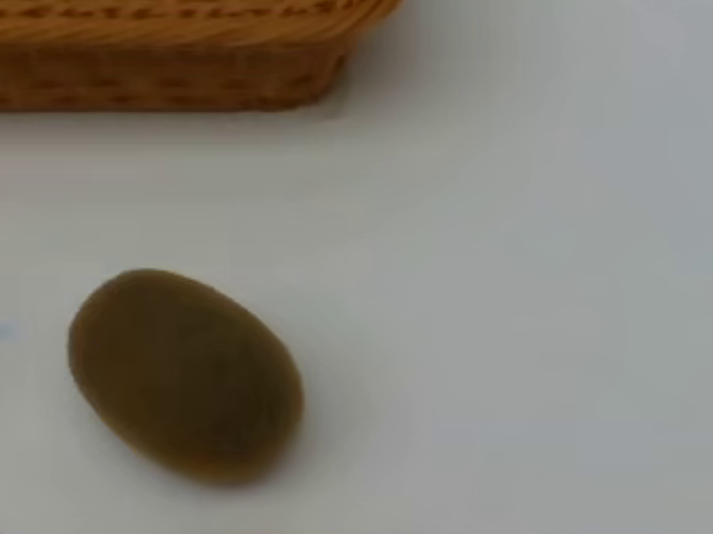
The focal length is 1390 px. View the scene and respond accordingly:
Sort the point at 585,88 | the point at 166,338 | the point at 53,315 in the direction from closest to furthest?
the point at 166,338
the point at 53,315
the point at 585,88

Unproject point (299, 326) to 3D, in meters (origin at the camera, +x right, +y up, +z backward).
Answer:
(-0.019, -0.020, -0.477)

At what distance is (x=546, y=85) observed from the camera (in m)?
0.553

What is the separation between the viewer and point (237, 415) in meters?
0.416

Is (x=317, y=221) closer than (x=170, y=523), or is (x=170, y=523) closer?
(x=170, y=523)

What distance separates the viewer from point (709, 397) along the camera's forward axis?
1.475 feet

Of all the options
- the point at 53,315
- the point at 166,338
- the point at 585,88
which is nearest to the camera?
the point at 166,338

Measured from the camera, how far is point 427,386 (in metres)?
0.458

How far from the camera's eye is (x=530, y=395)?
0.454 m

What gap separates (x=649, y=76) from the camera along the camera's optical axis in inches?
21.81

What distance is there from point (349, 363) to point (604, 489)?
94 millimetres

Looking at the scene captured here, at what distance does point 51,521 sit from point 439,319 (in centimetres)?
14.1

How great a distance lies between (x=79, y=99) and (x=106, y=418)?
0.157 m

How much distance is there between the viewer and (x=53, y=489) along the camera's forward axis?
43.9 cm

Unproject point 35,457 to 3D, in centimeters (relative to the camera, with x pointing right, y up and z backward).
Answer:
(-10.0, -5.9, -44.7)

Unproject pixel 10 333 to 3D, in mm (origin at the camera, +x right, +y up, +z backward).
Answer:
(-116, -22, -481)

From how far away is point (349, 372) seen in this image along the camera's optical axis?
46.3 centimetres

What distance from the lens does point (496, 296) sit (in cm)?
48.1

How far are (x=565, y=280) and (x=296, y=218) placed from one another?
100 mm

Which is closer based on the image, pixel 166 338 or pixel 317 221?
pixel 166 338

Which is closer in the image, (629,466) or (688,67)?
(629,466)

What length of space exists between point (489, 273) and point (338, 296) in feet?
0.177

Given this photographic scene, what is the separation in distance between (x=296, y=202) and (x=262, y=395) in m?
0.115
